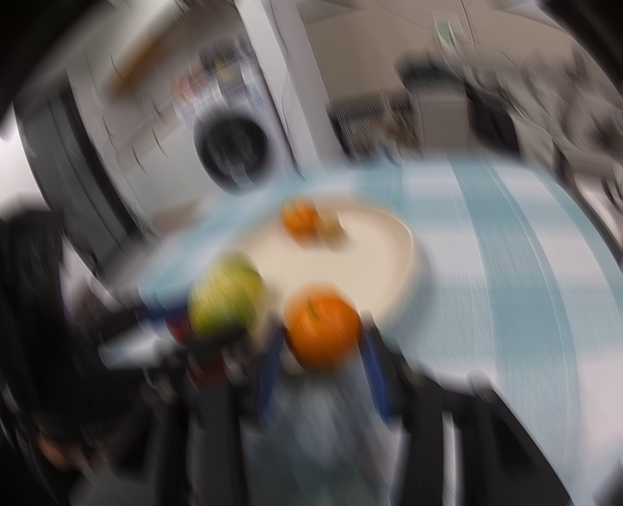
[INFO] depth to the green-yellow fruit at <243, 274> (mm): 189
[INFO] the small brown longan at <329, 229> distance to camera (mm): 234
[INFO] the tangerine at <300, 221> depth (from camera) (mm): 245
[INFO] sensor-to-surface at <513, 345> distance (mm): 118
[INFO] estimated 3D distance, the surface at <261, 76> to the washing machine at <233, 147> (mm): 564
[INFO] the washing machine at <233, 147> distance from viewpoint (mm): 1303
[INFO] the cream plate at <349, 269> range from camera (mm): 212
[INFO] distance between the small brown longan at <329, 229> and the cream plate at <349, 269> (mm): 48
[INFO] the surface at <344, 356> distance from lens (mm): 109
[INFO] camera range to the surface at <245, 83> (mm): 832
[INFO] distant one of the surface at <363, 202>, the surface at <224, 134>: surface at <224, 134>
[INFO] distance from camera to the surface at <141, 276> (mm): 1461
